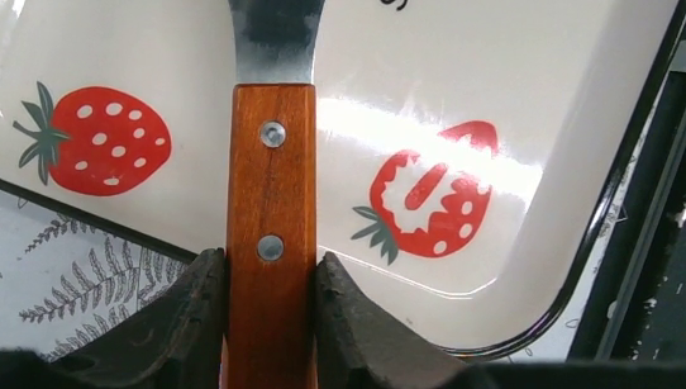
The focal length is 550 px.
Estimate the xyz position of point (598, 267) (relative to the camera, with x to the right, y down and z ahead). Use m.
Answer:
(0.104, 0.031, 0.239)

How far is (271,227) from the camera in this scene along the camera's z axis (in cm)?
13.0

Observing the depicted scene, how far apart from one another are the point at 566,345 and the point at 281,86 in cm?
17.7

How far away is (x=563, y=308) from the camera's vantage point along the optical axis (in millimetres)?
218

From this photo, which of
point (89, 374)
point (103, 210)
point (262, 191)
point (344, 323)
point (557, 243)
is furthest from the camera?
point (557, 243)

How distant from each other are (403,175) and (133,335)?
0.156 m

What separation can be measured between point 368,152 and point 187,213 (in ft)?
0.255

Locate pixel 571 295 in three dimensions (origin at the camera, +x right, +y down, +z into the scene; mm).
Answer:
(86, 39, 218)

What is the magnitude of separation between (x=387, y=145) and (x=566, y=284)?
3.39 inches

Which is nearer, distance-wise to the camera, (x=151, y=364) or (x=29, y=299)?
(x=151, y=364)

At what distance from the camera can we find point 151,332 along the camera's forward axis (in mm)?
85

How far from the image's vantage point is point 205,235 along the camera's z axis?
21.8 centimetres

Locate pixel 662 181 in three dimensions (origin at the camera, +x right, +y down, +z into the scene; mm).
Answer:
(129, -5, 239)

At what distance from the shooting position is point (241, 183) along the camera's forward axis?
13.0cm

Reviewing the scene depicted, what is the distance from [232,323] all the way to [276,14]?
74 mm

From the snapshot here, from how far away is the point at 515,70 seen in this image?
22.8 cm

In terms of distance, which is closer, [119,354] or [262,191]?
[119,354]

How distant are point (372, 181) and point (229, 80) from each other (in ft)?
0.233

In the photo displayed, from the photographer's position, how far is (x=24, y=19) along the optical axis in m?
0.207

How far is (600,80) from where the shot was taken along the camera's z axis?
0.760 feet

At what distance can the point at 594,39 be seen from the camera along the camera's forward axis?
23.0cm

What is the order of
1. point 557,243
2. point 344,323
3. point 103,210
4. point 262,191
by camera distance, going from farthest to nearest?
point 557,243 > point 103,210 > point 262,191 > point 344,323

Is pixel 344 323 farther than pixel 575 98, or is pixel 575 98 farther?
pixel 575 98
